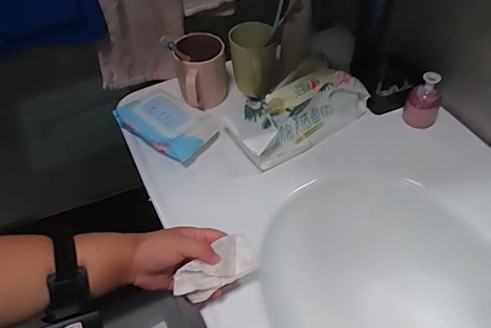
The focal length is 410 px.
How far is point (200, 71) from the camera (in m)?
0.638
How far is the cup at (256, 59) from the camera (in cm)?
68.8
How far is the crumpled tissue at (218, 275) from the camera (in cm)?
46.1
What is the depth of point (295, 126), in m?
0.601
